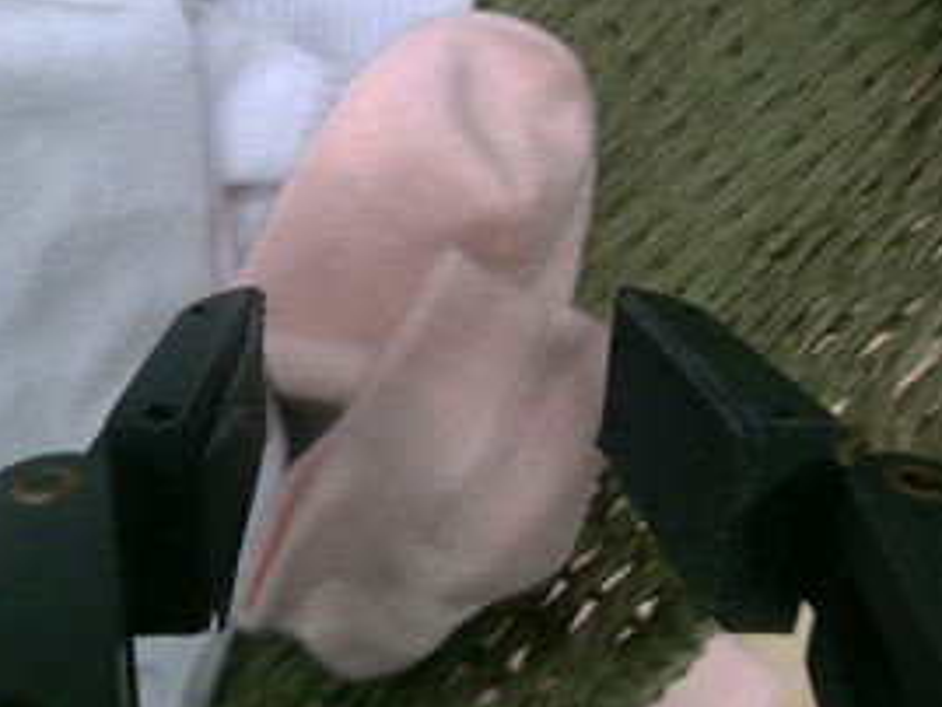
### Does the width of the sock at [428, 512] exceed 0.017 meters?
yes

